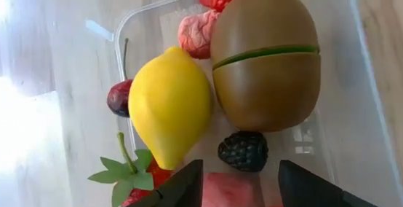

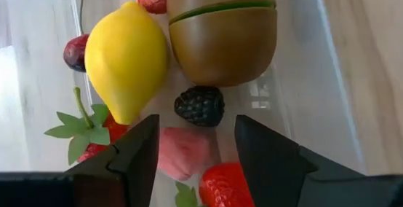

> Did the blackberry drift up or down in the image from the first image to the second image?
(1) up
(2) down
(1)
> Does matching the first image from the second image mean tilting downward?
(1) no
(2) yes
(1)
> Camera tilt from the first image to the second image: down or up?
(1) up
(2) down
(2)
